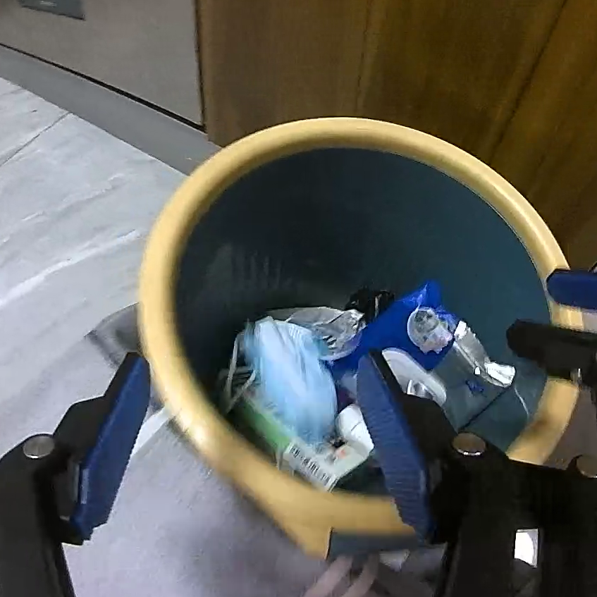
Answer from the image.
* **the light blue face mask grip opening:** 48 mm
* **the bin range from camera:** 341 mm
